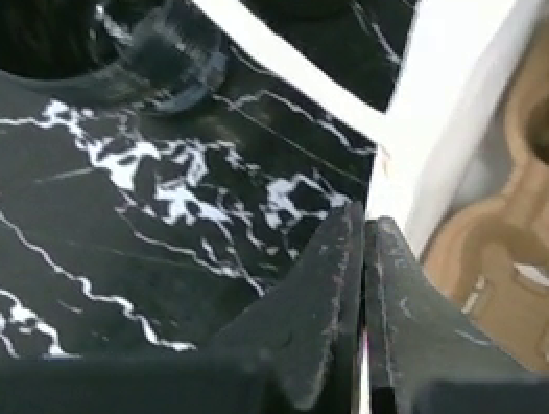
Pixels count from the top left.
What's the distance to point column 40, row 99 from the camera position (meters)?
~0.445 meters.
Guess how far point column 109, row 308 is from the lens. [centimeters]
~43.2 centimeters.
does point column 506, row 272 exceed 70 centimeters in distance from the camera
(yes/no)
No.
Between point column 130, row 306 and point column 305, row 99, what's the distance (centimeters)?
~13.7 centimeters.
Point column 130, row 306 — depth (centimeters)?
~43.0 centimeters.
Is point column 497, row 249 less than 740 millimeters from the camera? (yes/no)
Yes.
